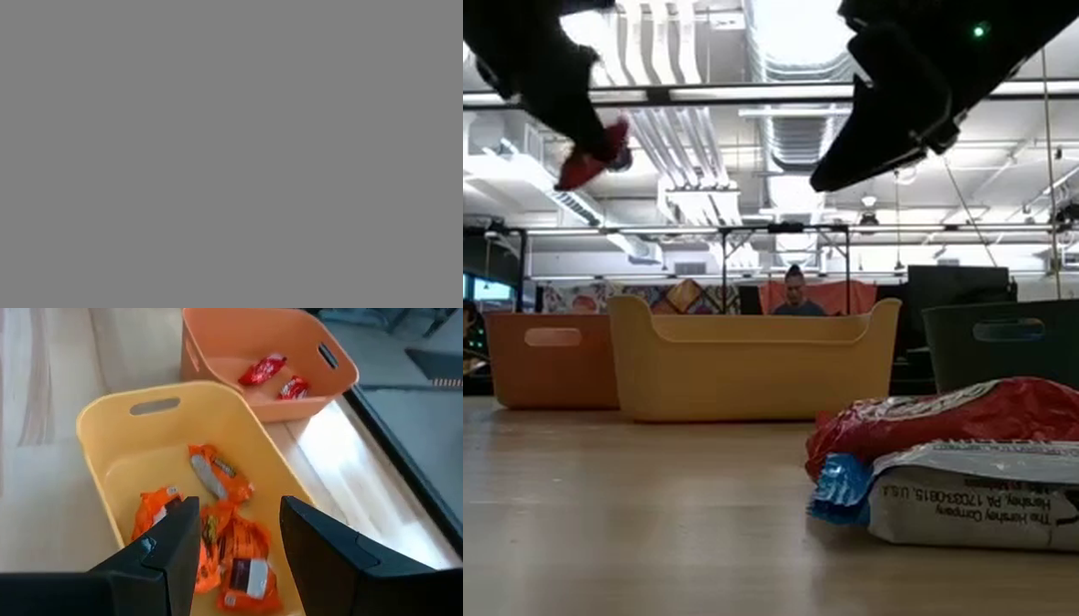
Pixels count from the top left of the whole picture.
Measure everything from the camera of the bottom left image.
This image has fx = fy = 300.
Q: Lateral offset direction of the orange bin at x=294, y=336 relative to the TCP: left or right? Reply in plain English.
A: Measured against the claw, the orange bin at x=294, y=336 lies right.
Q: Along the gripper frame's vertical axis, how far is the orange bin at x=294, y=336 from where the gripper points in metres? Reply in plain English.
A: From the hand camera's perspective, the orange bin at x=294, y=336 is offset from the gripper centerline by 0.074 m up.
Q: How far forward along the approach axis does the orange bin at x=294, y=336 sit relative to the gripper's fingertips in metres? Reply in plain English.
A: The approach-axis offset between the TCP and the orange bin at x=294, y=336 is 0.369 m.
